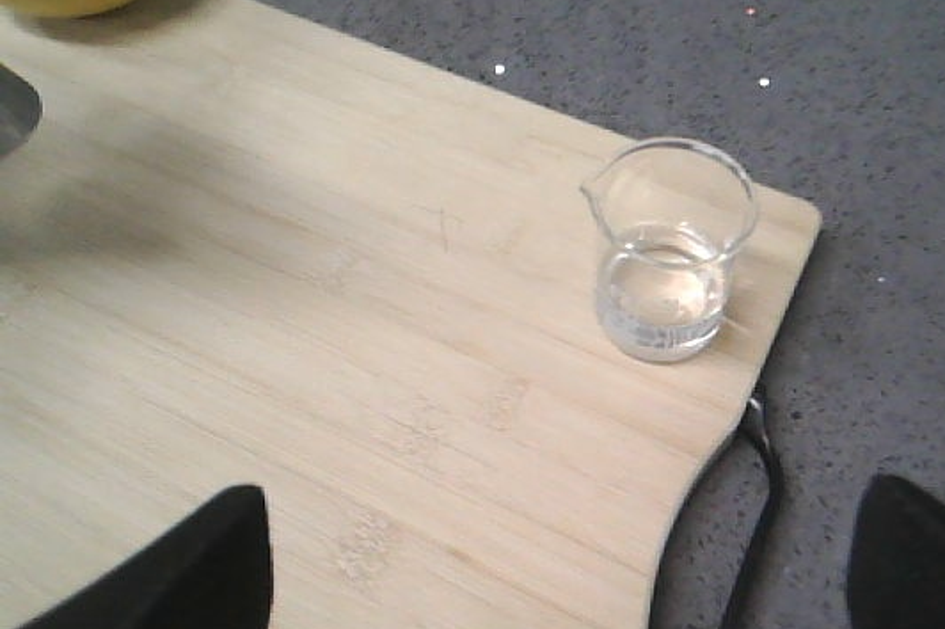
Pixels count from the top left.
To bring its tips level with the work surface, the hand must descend 6 inches.
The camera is 11 inches above the work surface.
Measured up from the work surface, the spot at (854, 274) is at 0 inches.
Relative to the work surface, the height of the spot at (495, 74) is 0 inches.
